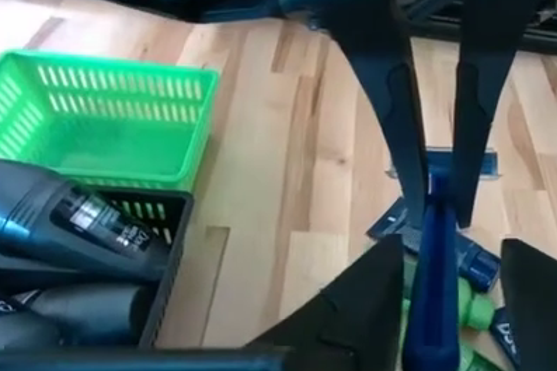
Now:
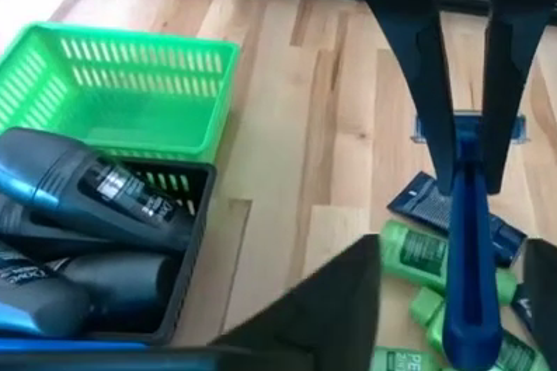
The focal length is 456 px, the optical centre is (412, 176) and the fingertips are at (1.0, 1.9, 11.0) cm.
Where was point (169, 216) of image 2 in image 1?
[144, 245]
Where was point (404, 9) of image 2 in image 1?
[375, 50]
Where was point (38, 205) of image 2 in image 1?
[8, 236]
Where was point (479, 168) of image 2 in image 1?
[449, 202]
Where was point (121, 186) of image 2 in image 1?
[95, 216]
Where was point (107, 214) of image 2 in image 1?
[79, 245]
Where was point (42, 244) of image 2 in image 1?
[10, 276]
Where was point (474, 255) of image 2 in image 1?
[439, 280]
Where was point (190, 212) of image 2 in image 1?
[166, 240]
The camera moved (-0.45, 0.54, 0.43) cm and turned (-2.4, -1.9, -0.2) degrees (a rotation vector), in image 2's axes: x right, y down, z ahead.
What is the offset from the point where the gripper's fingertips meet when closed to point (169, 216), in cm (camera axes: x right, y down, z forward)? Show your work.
Match in image 1: (144, 245)
Lens distortion: small
Corrected for the turn = (144, 245) rotated by (2.4, 1.9, 0.2) degrees = (165, 224)
Parallax in y = 224 - 216 = 8 px, too small to triangulate
Depth ≈ 27.1 cm
Right of the camera ≈ -14.6 cm
Down from the camera ≈ 2.4 cm
Offset = (right, down, depth) - fingertips = (-14.6, 2.4, 27.1) - (1.0, 1.9, 11.0) = (-15.6, 0.5, 16.1) cm
Would closing now pinch that exact spot? no
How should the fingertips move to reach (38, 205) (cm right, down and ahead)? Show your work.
Match in image 1: (8, 236)
Lens distortion: small
Corrected for the turn = (8, 236) rotated by (2.4, 1.9, 0.2) degrees = (36, 214)
Parallax in y = 214 - 205 = 9 px, too small to triangulate
Depth ≈ 23.7 cm
Right of the camera ≈ -19.7 cm
Down from the camera ≈ 1.5 cm
Offset = (right, down, depth) - fingertips = (-19.7, 1.5, 23.7) - (1.0, 1.9, 11.0) = (-20.7, -0.4, 12.7) cm
Would closing now pinch that exact spot? no
